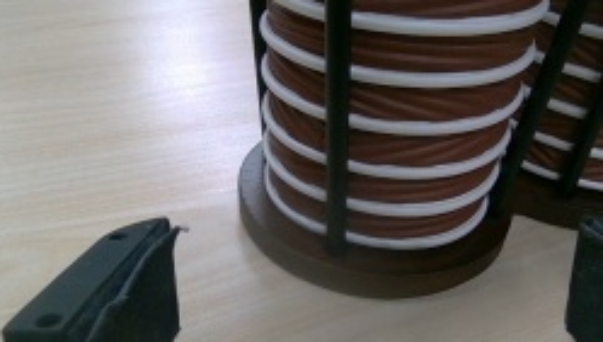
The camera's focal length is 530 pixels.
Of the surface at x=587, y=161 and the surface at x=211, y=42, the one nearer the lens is the surface at x=587, y=161.
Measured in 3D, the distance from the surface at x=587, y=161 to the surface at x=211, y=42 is 24.8 centimeters.
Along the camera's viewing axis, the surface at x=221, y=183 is 22.5 centimeters out.
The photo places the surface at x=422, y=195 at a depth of 16.3 centimeters.
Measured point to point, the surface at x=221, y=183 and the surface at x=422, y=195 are 9.4 centimeters apart.
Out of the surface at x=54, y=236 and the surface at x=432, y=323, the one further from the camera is the surface at x=54, y=236.
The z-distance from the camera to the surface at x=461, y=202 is 16.8 centimeters.
